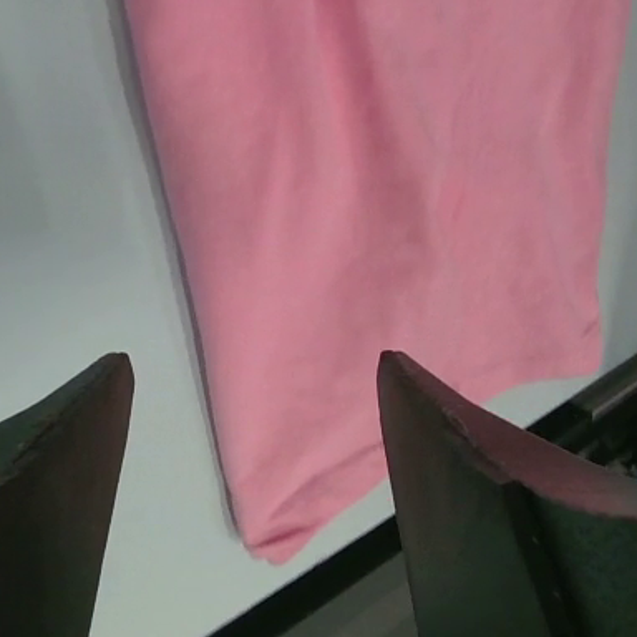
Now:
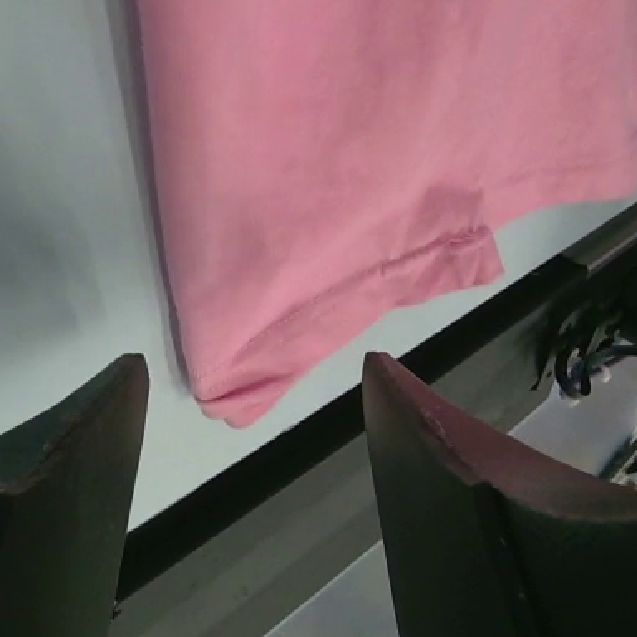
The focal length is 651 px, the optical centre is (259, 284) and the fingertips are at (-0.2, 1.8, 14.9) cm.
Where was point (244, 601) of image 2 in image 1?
out of view
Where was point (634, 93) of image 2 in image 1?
[579, 301]
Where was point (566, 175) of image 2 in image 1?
[532, 361]
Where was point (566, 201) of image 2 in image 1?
[537, 379]
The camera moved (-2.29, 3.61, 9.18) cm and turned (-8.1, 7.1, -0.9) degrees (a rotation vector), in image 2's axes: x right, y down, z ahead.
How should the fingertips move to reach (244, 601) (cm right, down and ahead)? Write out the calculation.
In image 1: out of view, so can't triangulate
Depth by eye ≈ 29.7 cm
Right of the camera = (x − centre x) × depth ÷ focal length = (244 − 259) × 29.7 ÷ 651 = -0.7 cm
Down from the camera = (y − centre y) × depth ÷ focal length = (601 − 284) × 29.7 ÷ 651 = 14.5 cm
From the fingertips = (right, down, depth) − fingertips = (-0.7, 14.5, 29.7) − (-0.2, 1.8, 14.9) = (-0.5, 12.7, 14.8) cm
Between the fingers? no
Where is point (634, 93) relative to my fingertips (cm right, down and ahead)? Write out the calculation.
In image 1: (579, 301)
Lens distortion: small
Without the rotation = (579, 301) rotated by (8.1, -7.1, 0.9) degrees = (486, 214)
Parallax in x = 486 − 634 = -148 px
Pixels from centre = 486 − 259 = 227 px
Depth = (focal length × move right − pixels from centre × move ahead) ÷ parallax = (651 × (-2.29) − 227 × 9.18) ÷ (-148) = (-1490.79 − 2083.86) ÷ (-148) = -3574.65 ÷ (-148) = 24.2 cm
Right of the camera ≈ 14.2 cm
Down from the camera ≈ -7.1 cm
From the fingertips = (right, down, depth) − fingertips = (14.2, -7.1, 24.2) − (-0.2, 1.8, 14.9) = (14.4, -8.9, 9.3) cm
Between the fingers? no
